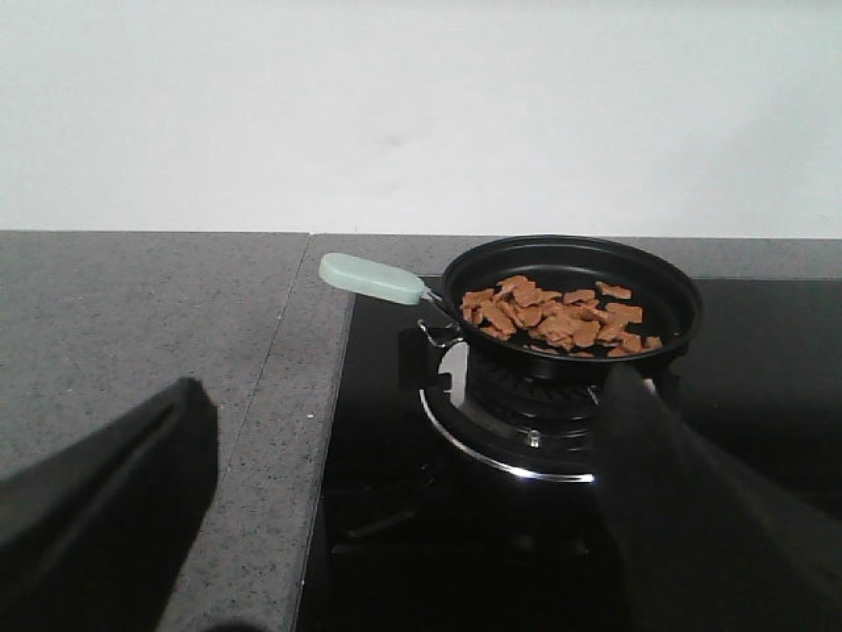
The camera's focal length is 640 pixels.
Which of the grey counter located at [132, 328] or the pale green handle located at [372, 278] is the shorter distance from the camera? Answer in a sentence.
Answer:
Looking at the grey counter located at [132, 328] and the pale green handle located at [372, 278], what sits nearer the lens is the pale green handle.
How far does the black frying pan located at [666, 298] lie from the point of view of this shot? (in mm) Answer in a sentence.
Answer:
The black frying pan located at [666, 298] appears at a camera distance of 430 mm.
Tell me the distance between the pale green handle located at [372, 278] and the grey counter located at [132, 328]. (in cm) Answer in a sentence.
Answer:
The vector from the pale green handle located at [372, 278] to the grey counter located at [132, 328] has a length of 26.8 cm.
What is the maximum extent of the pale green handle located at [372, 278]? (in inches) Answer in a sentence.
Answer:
The true length of the pale green handle located at [372, 278], not its pixel size, is 2.6 in.
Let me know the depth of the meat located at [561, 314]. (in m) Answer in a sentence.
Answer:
Looking through the camera, the meat located at [561, 314] is about 0.422 m away.
